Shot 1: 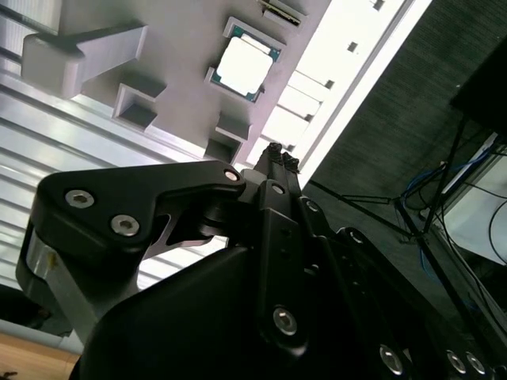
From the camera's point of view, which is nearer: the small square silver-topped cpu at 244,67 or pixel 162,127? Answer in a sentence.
Looking at the small square silver-topped cpu at 244,67 and pixel 162,127, the camera sits closer to the small square silver-topped cpu at 244,67.
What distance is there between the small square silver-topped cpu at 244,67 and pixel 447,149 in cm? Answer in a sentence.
The real-world distance between the small square silver-topped cpu at 244,67 and pixel 447,149 is approximately 123.7 cm.
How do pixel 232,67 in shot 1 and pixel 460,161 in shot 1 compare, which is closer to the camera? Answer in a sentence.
Weighing pixel 232,67 in shot 1 against pixel 460,161 in shot 1 for camera distance, the nearer is pixel 232,67 in shot 1.
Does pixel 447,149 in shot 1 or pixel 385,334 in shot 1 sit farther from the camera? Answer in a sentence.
For pixel 447,149 in shot 1 versus pixel 385,334 in shot 1, the deeper object is pixel 447,149 in shot 1.
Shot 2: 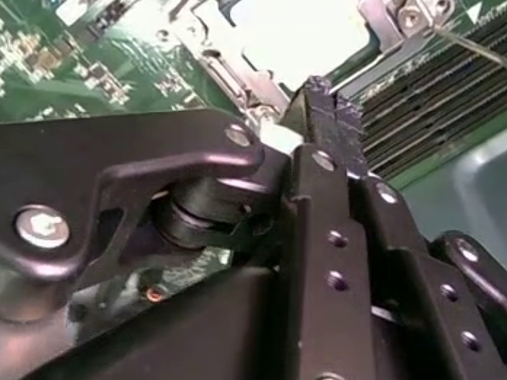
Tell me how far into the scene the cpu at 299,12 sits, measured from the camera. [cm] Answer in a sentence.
The cpu at 299,12 sits 21.2 cm from the camera.
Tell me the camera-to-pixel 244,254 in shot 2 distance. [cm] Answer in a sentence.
Looking through the camera, pixel 244,254 in shot 2 is about 11.4 cm away.
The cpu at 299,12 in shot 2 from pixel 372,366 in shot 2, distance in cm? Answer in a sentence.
From the cpu at 299,12 in shot 2 to pixel 372,366 in shot 2 it is 16.6 cm.
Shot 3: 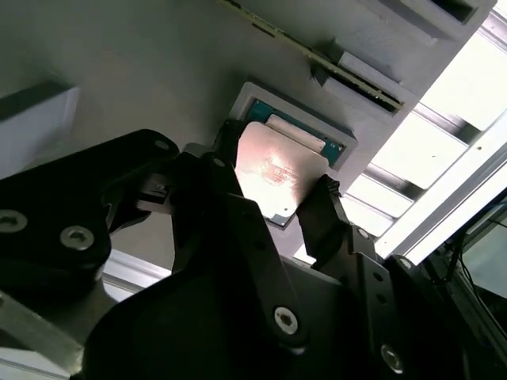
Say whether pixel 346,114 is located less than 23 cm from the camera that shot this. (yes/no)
Yes.
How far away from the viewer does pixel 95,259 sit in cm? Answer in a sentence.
The camera is separated from pixel 95,259 by 6.2 cm.
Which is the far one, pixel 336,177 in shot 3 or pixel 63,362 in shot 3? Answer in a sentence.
Measured from the camera, the farther of pixel 336,177 in shot 3 and pixel 63,362 in shot 3 is pixel 336,177 in shot 3.
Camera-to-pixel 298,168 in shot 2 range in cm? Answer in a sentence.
The range from the camera to pixel 298,168 in shot 2 is 11.2 cm.
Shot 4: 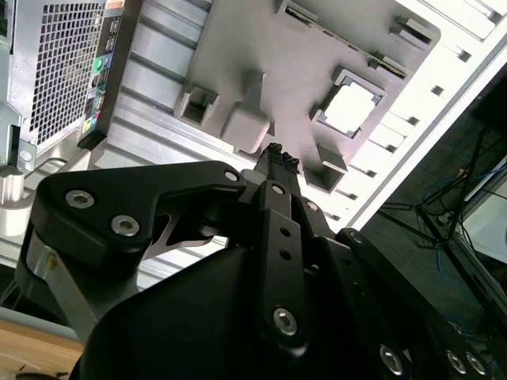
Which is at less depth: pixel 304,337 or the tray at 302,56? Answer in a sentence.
Of pixel 304,337 and the tray at 302,56, nearest the camera position is pixel 304,337.
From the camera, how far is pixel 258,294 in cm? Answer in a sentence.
The estimated depth of pixel 258,294 from the camera is 6.8 cm.
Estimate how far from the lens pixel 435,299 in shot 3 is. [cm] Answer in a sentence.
The z-distance from the camera to pixel 435,299 in shot 3 is 9.5 cm.
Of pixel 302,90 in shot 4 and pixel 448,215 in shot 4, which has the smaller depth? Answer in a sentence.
In the comparison between pixel 302,90 in shot 4 and pixel 448,215 in shot 4, the closer to the camera is pixel 302,90 in shot 4.
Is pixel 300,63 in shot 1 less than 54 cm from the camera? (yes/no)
Yes.
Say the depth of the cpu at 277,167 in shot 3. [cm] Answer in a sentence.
From where the picture was taken, the cpu at 277,167 in shot 3 is about 14.3 cm away.
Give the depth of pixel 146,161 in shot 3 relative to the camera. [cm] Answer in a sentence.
Pixel 146,161 in shot 3 has a depth from the camera of 9.6 cm.
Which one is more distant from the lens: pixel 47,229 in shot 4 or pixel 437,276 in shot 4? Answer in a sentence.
Of pixel 47,229 in shot 4 and pixel 437,276 in shot 4, the camera is farther from pixel 437,276 in shot 4.
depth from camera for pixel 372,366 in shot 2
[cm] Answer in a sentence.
The range from the camera to pixel 372,366 in shot 2 is 7.0 cm.
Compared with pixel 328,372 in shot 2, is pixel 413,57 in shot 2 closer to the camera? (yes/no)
No.
